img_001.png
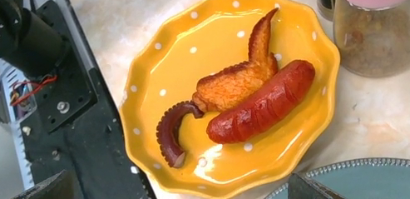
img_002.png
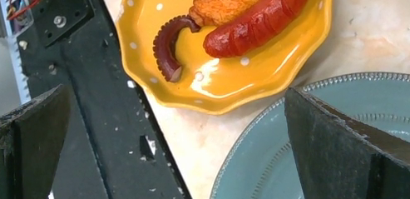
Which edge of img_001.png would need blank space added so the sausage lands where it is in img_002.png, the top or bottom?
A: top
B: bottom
B
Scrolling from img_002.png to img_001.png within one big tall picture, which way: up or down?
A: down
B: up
B
